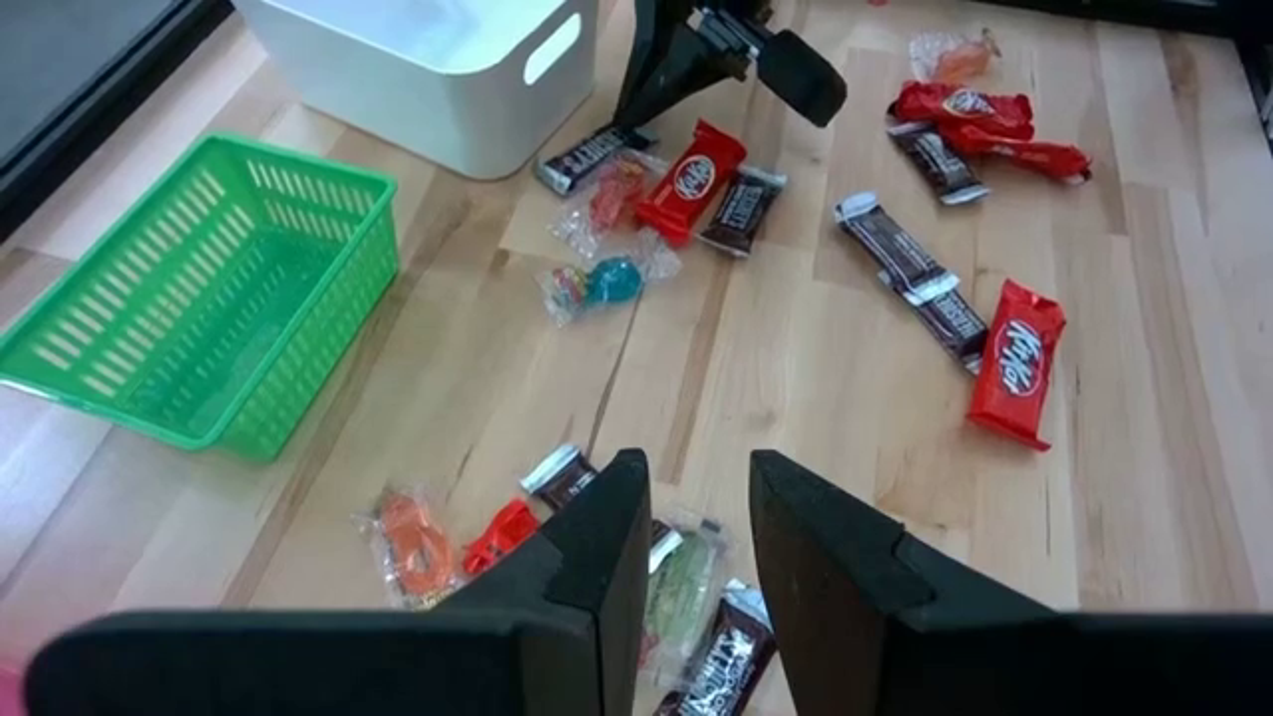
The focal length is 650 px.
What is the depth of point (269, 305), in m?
0.342
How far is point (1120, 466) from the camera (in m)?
0.304
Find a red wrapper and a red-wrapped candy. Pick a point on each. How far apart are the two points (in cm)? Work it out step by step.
Red wrapper: pixel (1009, 390), depth ≈ 30.9 cm
Red-wrapped candy: pixel (947, 106), depth ≈ 40.5 cm
Difference across the image ≈ 17.7 cm
Depth difference = 40.5 - 30.9 = 9.6 cm
Distance = sqrt(difference across the image^2 + depth difference^2) = sqrt(17.7^2 + 9.6^2) = 20.1 cm
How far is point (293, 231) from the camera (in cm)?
36.0
